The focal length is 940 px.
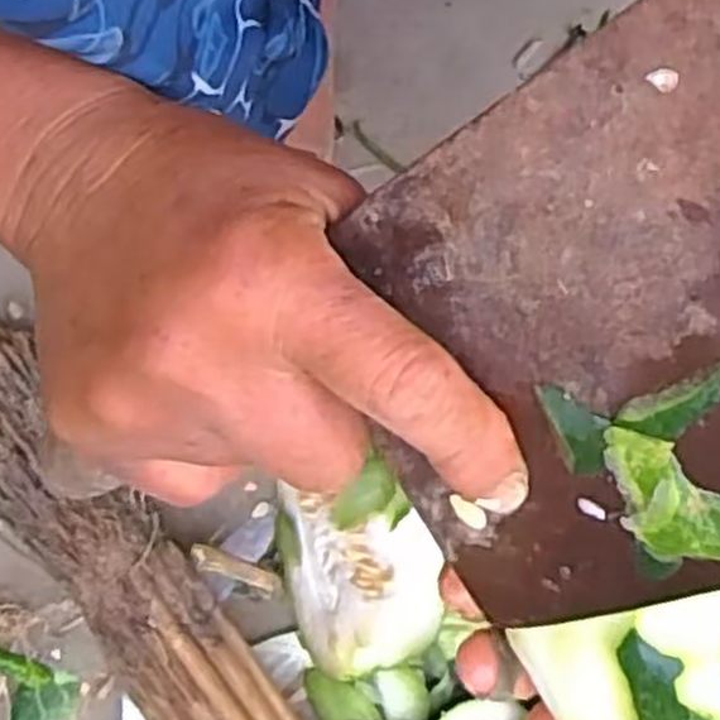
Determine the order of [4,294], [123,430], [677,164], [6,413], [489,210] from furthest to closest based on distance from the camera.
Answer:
[4,294]
[6,413]
[123,430]
[489,210]
[677,164]

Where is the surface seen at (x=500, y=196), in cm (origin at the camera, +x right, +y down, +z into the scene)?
(3.0, -3.5, 19.6)

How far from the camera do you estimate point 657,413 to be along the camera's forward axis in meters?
0.198

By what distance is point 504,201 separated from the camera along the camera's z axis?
0.196 metres

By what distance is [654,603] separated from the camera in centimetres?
22.1

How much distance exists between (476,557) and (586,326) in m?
0.071

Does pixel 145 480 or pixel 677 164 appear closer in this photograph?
pixel 677 164

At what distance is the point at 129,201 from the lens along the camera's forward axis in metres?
0.219

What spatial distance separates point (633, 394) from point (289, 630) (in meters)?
0.261

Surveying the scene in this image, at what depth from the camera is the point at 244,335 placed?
19.9cm

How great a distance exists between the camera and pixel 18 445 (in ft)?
1.302

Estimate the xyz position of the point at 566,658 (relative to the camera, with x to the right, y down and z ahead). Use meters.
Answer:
(0.051, 0.073, 0.240)

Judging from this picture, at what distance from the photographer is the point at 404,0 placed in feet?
1.529

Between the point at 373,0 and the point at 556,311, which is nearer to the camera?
the point at 556,311

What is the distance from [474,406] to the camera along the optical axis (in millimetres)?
204

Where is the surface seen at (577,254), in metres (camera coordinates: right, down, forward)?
(0.045, -0.022, 0.193)

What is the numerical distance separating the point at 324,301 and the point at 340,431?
0.124ft

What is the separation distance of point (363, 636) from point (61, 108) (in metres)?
0.227

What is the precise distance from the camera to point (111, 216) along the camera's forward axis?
0.221 m

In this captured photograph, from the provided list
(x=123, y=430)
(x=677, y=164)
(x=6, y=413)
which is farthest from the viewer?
(x=6, y=413)

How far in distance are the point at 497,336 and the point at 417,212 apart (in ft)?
0.108

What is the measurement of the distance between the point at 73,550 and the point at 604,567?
0.245 meters

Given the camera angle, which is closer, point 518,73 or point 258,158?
point 258,158
